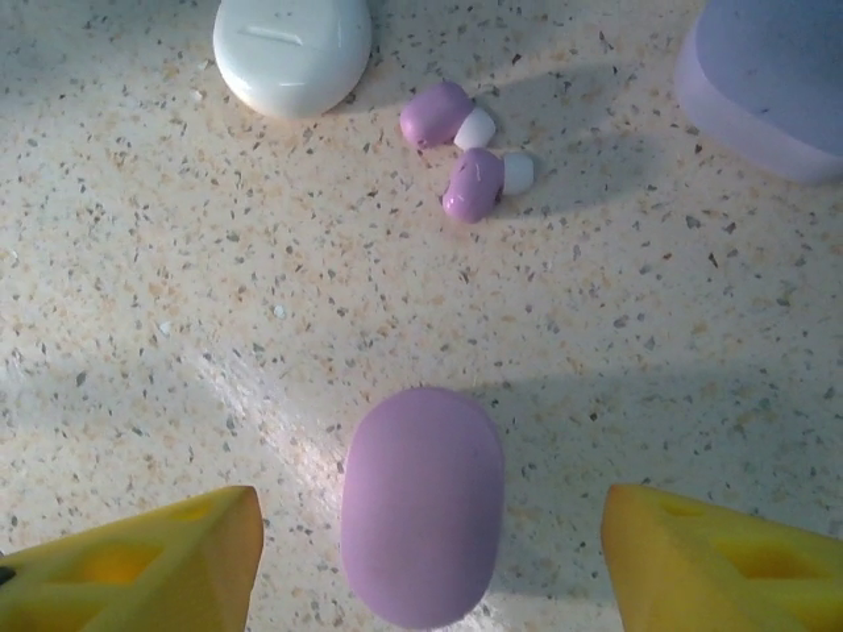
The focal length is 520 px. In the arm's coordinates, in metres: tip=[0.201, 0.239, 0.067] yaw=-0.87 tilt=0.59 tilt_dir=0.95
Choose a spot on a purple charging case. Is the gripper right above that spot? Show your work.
Purple charging case: pixel (422, 507)
Spot straight below the gripper: (452, 479)
Offset right in the image: about -0.008 m
Offset up in the image: about -0.006 m
Image right, in the arm's axes = (cos(yaw), sin(yaw)) = (cos(-0.87), sin(-0.87)) = (0.645, -0.764)
Image up, in the arm's axes = (-sin(yaw), cos(yaw)) = (0.764, 0.645)
Move = offset right * image right + offset up * image up = -0.008 * (0.645, -0.764) + (-0.006) * (0.764, 0.645) = (-0.010, 0.002) m
Goal = tip + move = (0.201, 0.239) + (-0.010, 0.002) = (0.191, 0.241) m
Length of the move = sqrt((-0.010)^2 + 0.002^2) = 0.010 m
Lined up (within 0.02 m)? 0.010 < 0.02, so yes
